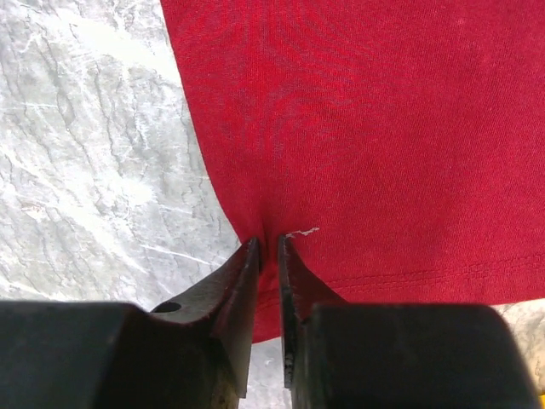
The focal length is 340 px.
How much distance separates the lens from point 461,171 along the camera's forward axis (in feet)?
0.448

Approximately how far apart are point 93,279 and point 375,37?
0.162 meters

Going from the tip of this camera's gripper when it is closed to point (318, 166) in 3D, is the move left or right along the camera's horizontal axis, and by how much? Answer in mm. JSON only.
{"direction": "right", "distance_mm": 21}

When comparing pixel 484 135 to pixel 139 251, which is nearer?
pixel 484 135

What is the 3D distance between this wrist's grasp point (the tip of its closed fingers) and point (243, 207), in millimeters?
20

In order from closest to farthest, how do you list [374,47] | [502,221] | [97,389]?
[97,389] < [374,47] < [502,221]

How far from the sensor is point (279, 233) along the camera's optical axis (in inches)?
5.81

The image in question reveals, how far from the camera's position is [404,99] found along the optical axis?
0.411 ft

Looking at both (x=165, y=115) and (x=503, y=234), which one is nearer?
(x=165, y=115)

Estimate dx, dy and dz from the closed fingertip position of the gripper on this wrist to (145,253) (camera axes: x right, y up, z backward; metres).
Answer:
(-0.057, -0.005, -0.005)

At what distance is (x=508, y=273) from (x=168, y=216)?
0.159m

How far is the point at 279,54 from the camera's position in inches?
4.69

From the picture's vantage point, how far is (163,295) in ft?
0.539

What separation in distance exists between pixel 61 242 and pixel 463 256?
0.184 meters

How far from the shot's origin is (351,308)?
3.4 centimetres

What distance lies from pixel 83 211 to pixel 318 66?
0.379 feet

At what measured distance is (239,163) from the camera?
135 millimetres

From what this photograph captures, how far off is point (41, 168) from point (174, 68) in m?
0.071

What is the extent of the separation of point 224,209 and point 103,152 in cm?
5.4

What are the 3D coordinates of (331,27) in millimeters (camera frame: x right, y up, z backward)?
(18, 60, -115)

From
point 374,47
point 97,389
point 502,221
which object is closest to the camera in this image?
point 97,389

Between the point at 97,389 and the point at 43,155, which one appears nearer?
the point at 97,389

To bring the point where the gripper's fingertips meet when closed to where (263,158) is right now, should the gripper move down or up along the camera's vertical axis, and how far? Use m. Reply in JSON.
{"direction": "up", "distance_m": 0.036}

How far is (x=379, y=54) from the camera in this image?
0.118 metres

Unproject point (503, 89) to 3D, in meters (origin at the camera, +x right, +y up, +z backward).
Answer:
(0.082, 0.041, -0.121)

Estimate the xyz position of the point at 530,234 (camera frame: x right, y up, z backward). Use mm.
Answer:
(112, -14, -148)

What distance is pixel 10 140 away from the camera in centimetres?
13.2
